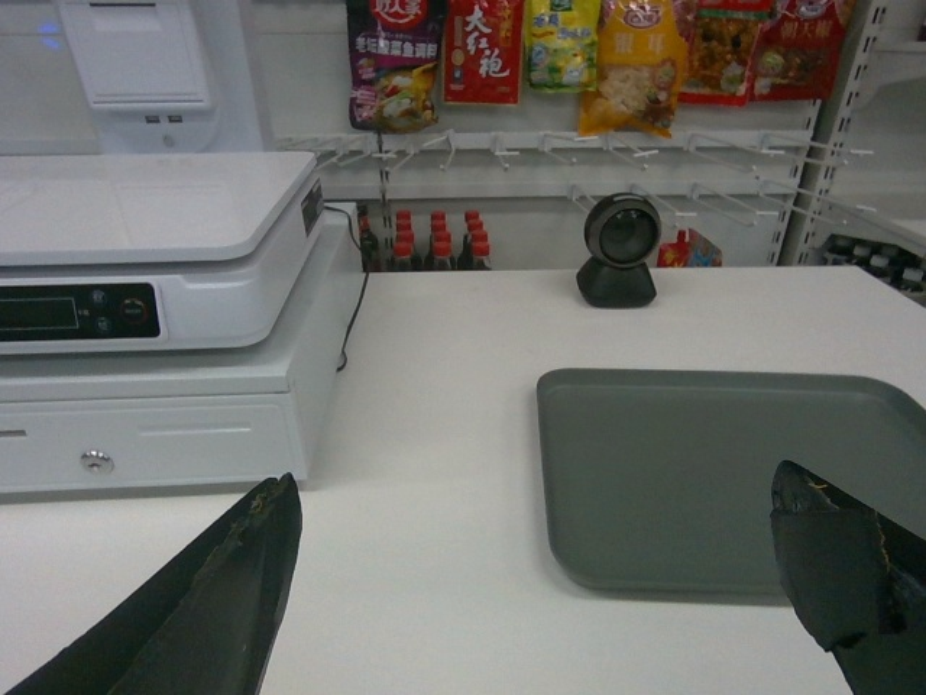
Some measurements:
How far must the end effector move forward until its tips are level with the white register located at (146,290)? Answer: Approximately 26.0 cm
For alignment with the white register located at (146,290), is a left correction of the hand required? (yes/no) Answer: Yes
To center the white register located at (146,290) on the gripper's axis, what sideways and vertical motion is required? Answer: 21.2 cm to the left / 7.8 cm down
